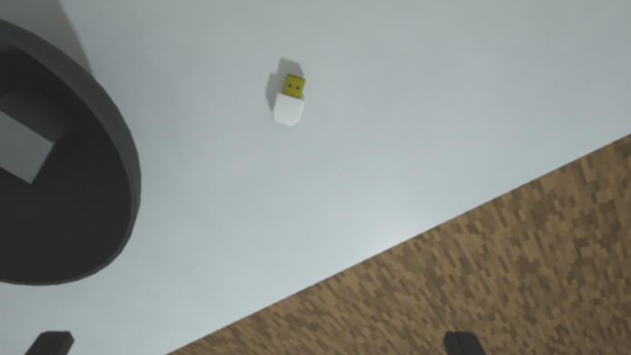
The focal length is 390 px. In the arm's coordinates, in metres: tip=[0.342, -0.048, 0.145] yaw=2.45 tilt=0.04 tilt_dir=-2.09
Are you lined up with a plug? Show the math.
Plug: at (289, 101)
Where the gripper would land: (283, 104)
Gap right in the image ≈ 0.004 m
Gap up in the image ≈ 0.002 m
Image right, in the arm's axes = (cos(yaw), sin(yaw)) = (cos(2.45), sin(2.45)) = (-0.770, 0.638)
Image up, in the arm's axes = (-sin(yaw), cos(yaw)) = (-0.638, -0.770)
Move = gap right * image right + gap up * image up = 0.004 * (-0.770, 0.638) + 0.002 * (-0.638, -0.770) = (-0.004, 0.001) m
Goal = tip + move = (0.342, -0.048) + (-0.004, 0.001) = (0.338, -0.047) m
Distance to move = sqrt((-0.004)^2 + 0.001^2) = 0.004 m
Lined up (within 0.02 m)? 0.004 < 0.02, so yes
